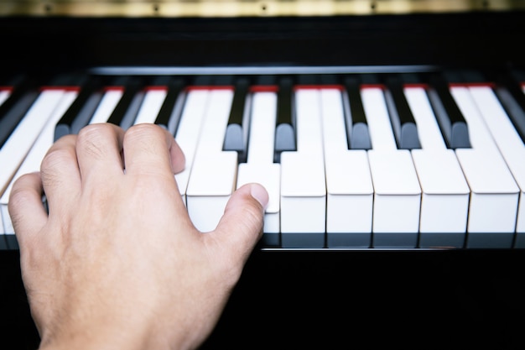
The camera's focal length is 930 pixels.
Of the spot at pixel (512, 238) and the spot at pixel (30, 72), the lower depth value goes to the spot at pixel (512, 238).
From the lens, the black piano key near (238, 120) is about 55.2 cm away.
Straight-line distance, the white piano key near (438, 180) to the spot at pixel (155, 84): 21.2 cm.
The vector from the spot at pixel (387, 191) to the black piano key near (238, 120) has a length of 11.1 cm.
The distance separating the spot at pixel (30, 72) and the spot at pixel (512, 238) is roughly 33.1 cm.
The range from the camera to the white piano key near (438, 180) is 49.7 cm.
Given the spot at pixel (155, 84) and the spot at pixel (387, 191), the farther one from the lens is the spot at pixel (155, 84).
